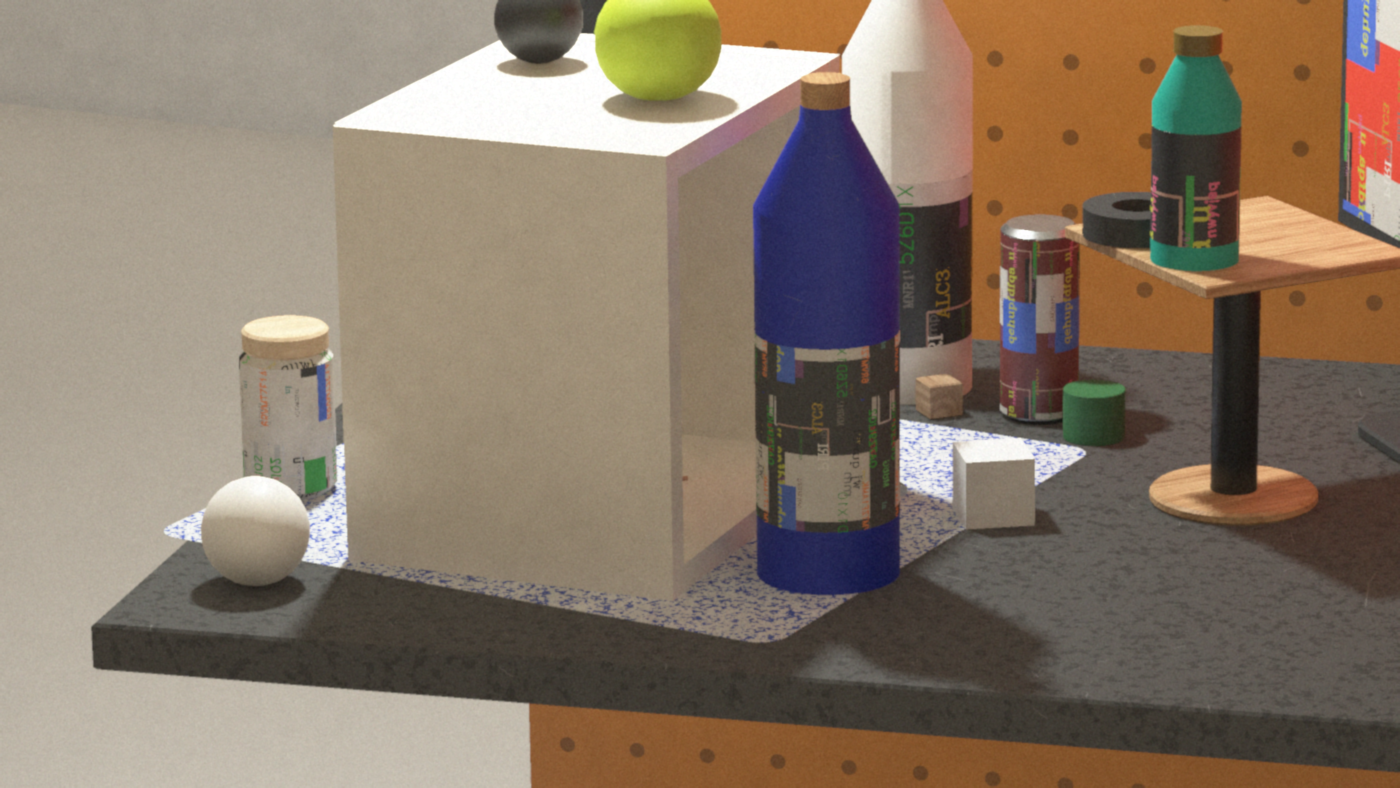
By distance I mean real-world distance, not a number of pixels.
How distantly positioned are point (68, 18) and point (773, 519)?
3.957 meters

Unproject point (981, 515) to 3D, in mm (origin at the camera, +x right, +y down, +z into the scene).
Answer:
(177, 76, 3195)

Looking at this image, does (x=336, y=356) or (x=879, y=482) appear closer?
(x=879, y=482)

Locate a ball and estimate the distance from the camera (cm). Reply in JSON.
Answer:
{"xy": [255, 531], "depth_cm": 307.2}

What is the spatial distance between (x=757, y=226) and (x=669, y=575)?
0.715ft

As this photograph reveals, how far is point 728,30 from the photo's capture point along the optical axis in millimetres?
3815

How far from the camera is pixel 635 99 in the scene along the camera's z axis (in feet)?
10.274

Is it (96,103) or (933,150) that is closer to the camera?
(933,150)

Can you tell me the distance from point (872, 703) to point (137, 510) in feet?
7.889

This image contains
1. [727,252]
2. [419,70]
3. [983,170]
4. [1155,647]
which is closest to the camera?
[1155,647]

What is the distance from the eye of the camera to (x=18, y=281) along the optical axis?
19.992 ft

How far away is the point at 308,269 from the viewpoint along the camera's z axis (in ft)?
20.105

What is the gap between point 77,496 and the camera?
17.342 feet

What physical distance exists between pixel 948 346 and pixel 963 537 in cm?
29.8

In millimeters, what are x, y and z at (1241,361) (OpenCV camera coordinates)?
(341, -20, 3204)

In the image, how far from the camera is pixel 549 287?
304.6cm

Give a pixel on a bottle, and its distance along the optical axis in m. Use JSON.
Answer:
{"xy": [1196, 158], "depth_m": 3.106}

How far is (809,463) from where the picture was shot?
305.5 centimetres

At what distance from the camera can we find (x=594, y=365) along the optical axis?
3.049 metres
